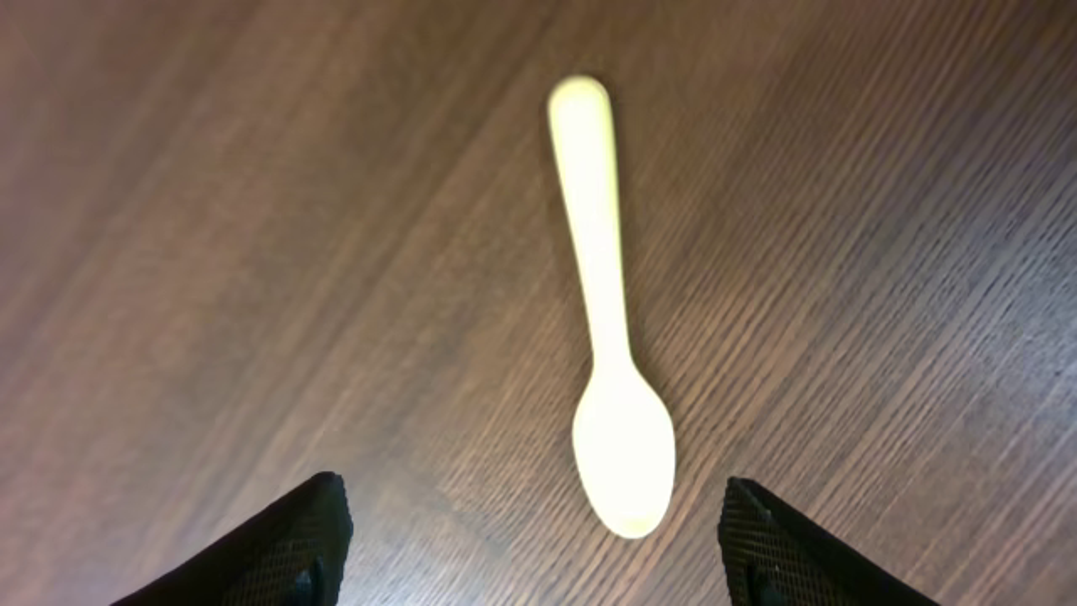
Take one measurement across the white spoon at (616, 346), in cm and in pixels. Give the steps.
Actual span ≈ 16.2 cm
Edge pixels: (597, 81), (631, 538)
Apparent span = √((631 − 597)² + (538 − 81)²) = 458 px
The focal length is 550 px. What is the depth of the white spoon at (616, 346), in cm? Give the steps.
Distance = focal length × actual span ÷ apparent span = 550 × 16.2 ÷ 458 = 19.5 cm
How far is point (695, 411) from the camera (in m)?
0.19
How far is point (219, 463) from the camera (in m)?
0.22
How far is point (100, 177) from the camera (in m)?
0.25
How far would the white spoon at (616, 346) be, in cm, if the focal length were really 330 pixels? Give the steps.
Distance = focal length × actual span ÷ apparent span = 330 × 16.2 ÷ 458 = 11.7 cm
